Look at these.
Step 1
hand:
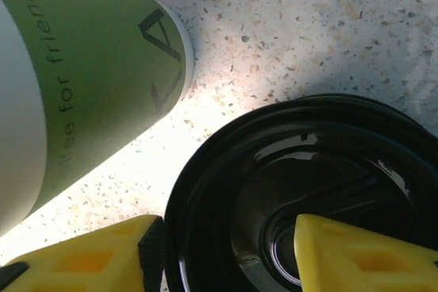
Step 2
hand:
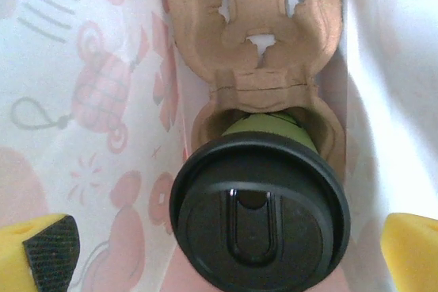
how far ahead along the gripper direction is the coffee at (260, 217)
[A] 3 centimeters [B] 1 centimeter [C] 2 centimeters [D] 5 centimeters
A
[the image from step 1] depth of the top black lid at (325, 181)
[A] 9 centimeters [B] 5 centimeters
A
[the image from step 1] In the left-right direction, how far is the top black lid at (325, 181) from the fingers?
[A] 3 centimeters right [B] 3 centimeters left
A
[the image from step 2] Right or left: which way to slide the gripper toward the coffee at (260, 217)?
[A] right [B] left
A
